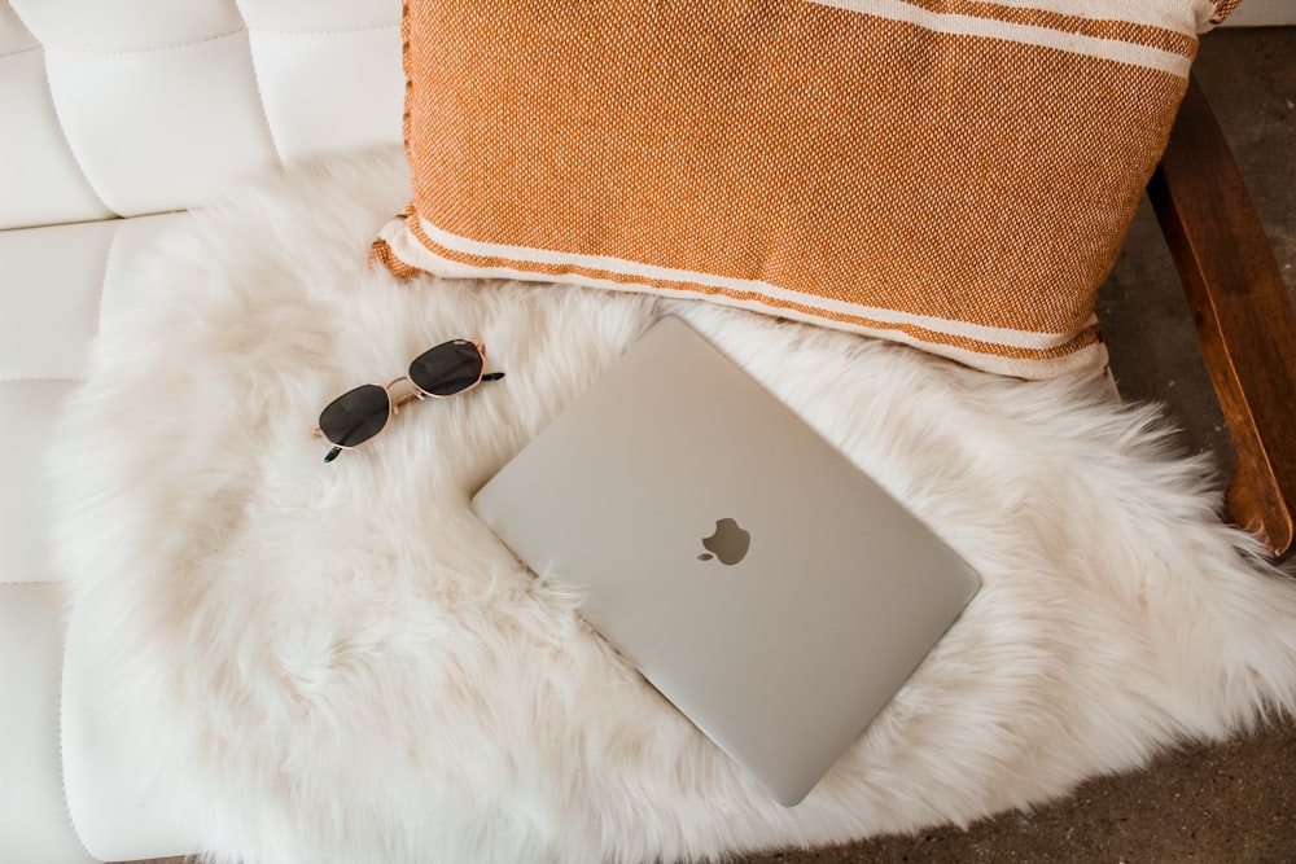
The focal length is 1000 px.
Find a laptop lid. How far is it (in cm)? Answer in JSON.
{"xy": [730, 555], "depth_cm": 69.4}
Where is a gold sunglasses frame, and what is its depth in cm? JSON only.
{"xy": [406, 398], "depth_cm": 72.6}
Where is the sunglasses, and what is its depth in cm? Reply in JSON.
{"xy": [421, 385], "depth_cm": 71.6}
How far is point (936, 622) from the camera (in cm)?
69.6
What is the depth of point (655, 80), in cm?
62.8
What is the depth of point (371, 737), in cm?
65.6
